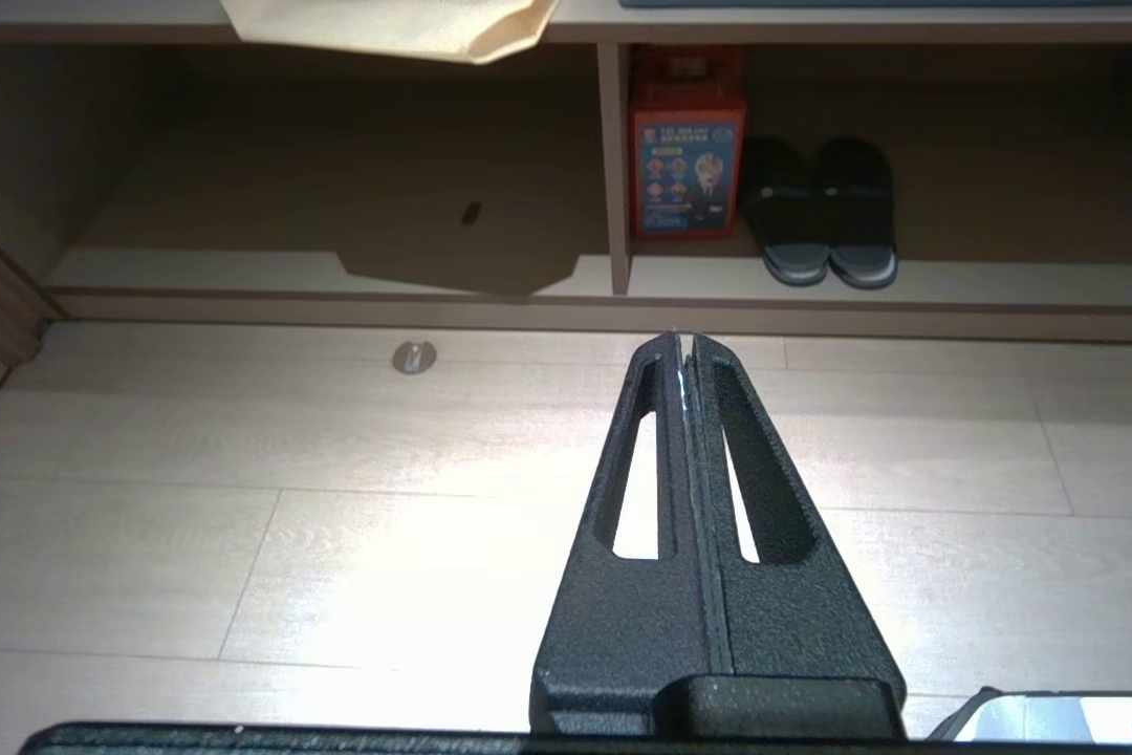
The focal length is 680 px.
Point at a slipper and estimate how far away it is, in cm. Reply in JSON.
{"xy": [852, 171], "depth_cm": 94.7}
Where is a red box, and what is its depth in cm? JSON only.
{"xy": [689, 106], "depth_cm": 79.1}
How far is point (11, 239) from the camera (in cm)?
88.2
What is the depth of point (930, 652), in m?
0.689
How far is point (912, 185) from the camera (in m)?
0.979
